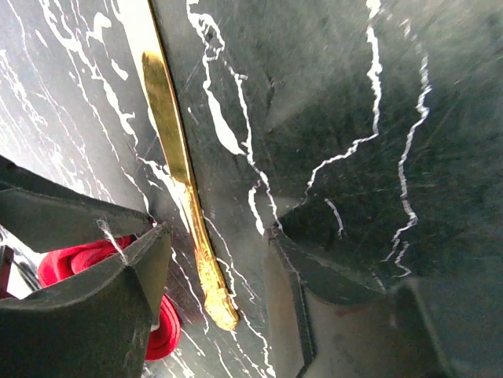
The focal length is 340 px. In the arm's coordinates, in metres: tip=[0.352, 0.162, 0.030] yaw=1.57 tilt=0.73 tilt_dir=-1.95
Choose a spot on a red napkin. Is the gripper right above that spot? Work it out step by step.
Red napkin: pixel (65, 261)
Going straight down, the gripper lands at: (237, 213)
Offset right in the image ≈ -0.154 m
Offset up in the image ≈ -0.111 m
Image right, in the arm's axes = (cos(yaw), sin(yaw)) = (cos(1.57), sin(1.57)) = (0.001, 1.000)
Image up, in the arm's axes = (-sin(yaw), cos(yaw)) = (-1.000, 0.001)
Move = offset right · image right + offset up · image up = -0.154 · (0.001, 1.000) + (-0.111) · (-1.000, 0.001) = (0.111, -0.154) m
Target = tip + move = (0.352, 0.162) + (0.111, -0.154) = (0.463, 0.008) m
Distance to move = √(0.111² + (-0.154)²) = 0.190 m
Lined up (within 0.02 m)? 0.190 ≥ 0.02, so no
